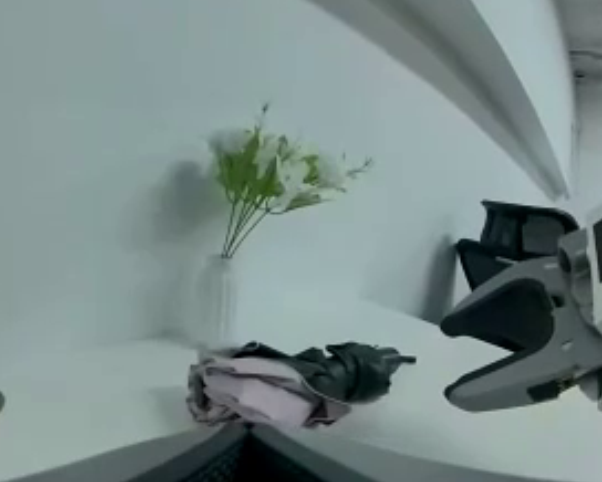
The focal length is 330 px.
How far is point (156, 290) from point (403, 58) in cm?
77.9

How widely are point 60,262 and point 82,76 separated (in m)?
0.221

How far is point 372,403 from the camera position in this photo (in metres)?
0.349

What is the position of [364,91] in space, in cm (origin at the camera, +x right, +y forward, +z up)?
(13.7, 67.7, 31.2)

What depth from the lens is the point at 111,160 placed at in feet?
1.157

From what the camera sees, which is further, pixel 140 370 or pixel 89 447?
pixel 140 370

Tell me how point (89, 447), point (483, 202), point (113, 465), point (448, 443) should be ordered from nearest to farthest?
point (113, 465), point (89, 447), point (448, 443), point (483, 202)

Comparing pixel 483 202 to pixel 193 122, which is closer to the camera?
pixel 193 122

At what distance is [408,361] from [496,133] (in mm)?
1373

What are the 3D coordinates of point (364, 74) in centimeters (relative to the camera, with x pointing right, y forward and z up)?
(13.8, 67.0, 34.9)

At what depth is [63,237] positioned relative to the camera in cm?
32.3

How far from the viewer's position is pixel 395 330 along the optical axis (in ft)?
1.914

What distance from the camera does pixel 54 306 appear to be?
321 millimetres

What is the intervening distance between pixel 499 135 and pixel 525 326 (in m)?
1.504

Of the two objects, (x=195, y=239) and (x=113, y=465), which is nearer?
(x=113, y=465)

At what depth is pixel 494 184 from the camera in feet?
4.757

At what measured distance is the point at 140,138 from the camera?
1.229 feet

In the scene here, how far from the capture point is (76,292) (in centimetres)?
34.0

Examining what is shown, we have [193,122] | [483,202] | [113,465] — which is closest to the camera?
[113,465]

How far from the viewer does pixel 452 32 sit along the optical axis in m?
0.843

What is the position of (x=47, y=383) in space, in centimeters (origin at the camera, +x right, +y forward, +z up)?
(-25.8, 26.6, -14.9)

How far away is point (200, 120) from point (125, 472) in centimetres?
43.9

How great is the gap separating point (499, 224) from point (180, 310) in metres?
0.956
